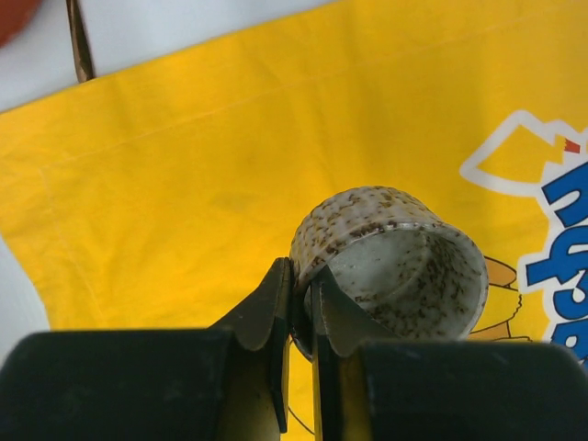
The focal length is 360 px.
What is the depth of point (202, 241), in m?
0.275
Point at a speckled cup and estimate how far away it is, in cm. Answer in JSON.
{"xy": [415, 273], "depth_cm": 16.2}
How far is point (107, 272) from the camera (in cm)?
27.7
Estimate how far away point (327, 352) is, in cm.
6.9
